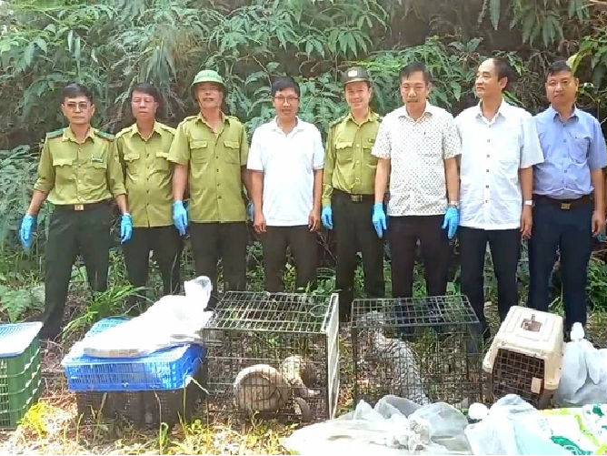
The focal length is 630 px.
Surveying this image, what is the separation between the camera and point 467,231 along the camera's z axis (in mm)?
4036

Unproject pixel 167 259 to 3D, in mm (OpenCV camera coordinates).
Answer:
(-985, 231, 4563)

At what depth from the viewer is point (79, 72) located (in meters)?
5.82

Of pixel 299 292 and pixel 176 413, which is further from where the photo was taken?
pixel 299 292

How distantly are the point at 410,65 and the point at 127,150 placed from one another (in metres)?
2.07

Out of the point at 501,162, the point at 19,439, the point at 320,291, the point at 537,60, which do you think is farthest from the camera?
the point at 537,60

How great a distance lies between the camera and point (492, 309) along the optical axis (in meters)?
5.15

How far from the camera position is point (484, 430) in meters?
2.66

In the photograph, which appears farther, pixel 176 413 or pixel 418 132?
pixel 418 132

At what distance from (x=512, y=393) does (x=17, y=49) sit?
513 cm

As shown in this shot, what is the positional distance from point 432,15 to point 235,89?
2.17m

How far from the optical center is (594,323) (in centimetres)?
482

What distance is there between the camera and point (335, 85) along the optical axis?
218 inches

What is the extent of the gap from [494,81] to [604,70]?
2.30 meters

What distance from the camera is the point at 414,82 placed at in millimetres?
3983

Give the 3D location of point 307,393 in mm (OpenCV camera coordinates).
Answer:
(22, 859, 3247)

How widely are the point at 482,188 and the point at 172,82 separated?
10.4 ft

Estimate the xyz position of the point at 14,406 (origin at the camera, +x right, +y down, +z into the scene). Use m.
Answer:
(-1.51, 0.93, 3.30)

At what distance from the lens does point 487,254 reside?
5.39 m

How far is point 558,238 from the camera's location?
13.2 feet

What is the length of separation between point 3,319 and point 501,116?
401 centimetres

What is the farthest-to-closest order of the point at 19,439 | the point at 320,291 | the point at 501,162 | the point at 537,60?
the point at 537,60 → the point at 320,291 → the point at 501,162 → the point at 19,439

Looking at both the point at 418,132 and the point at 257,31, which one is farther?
the point at 257,31
